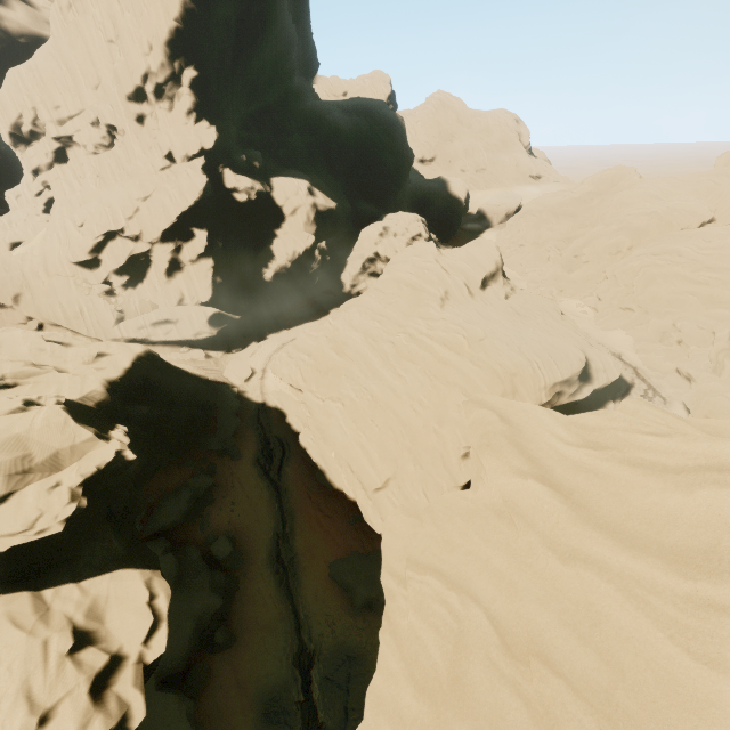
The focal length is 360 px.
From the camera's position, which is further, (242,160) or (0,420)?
(242,160)

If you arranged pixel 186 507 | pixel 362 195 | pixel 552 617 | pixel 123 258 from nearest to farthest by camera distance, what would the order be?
pixel 552 617 → pixel 186 507 → pixel 123 258 → pixel 362 195

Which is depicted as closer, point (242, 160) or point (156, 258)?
point (156, 258)

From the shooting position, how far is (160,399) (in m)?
28.0

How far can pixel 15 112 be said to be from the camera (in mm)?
50312

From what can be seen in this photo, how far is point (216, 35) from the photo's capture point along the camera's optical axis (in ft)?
143

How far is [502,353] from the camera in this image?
1161 inches

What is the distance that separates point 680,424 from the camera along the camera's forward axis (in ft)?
23.5

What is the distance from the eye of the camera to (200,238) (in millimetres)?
43375

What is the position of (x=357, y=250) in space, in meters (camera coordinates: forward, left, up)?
(55.94, 1.14, 17.57)

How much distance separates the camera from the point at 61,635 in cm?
1082

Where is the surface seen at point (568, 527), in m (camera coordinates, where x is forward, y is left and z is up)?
(7.00, -3.90, -3.12)

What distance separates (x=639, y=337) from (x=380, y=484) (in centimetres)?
3488

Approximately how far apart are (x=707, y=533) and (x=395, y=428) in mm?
22767

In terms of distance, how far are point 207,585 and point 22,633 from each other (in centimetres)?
1674

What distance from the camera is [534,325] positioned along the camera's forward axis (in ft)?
112

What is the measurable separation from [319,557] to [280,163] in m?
52.7

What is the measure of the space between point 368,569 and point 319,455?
10200mm

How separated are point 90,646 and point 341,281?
161 feet

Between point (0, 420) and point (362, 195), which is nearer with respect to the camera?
point (0, 420)

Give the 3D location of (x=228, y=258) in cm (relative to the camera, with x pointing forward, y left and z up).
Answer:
(4666, 1742, 1363)

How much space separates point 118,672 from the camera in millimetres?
10656

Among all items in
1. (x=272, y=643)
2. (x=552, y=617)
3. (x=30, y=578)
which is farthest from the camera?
(x=272, y=643)
